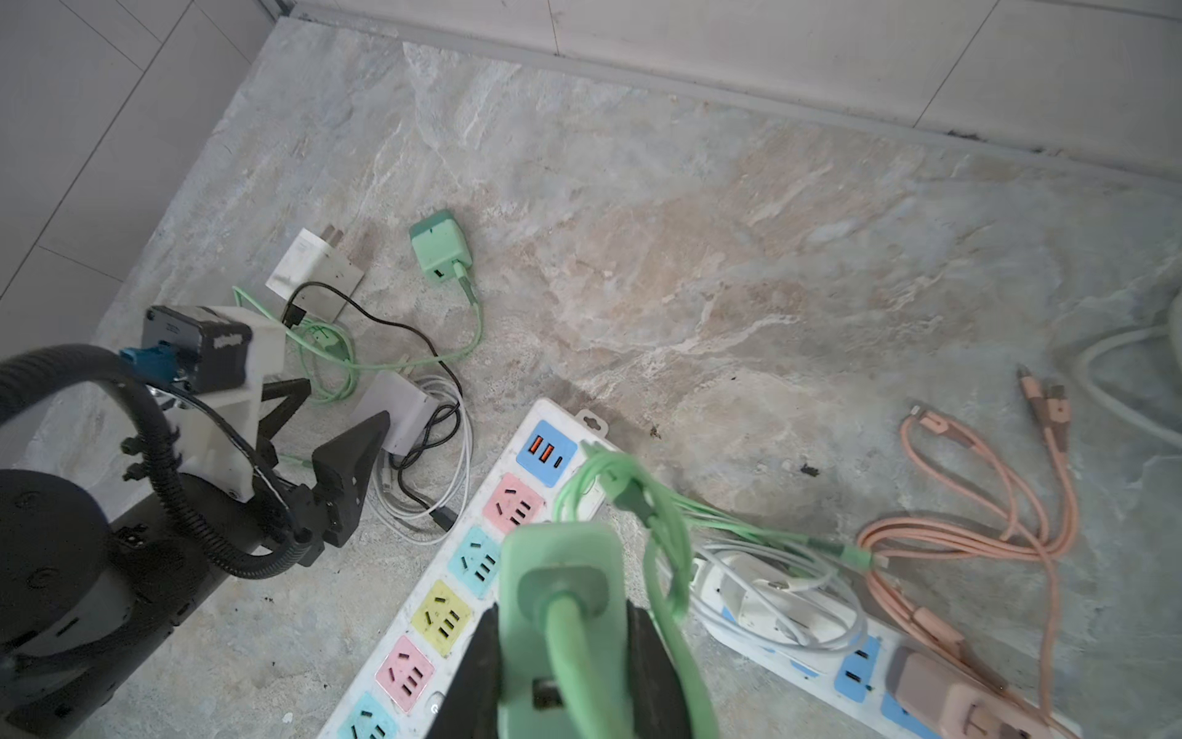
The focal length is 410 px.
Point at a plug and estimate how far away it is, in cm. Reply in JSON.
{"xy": [437, 237], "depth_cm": 35.7}
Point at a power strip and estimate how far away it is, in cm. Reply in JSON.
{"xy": [391, 701], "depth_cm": 27.9}
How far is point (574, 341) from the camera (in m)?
0.34
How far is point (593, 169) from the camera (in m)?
0.37
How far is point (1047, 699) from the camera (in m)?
0.23
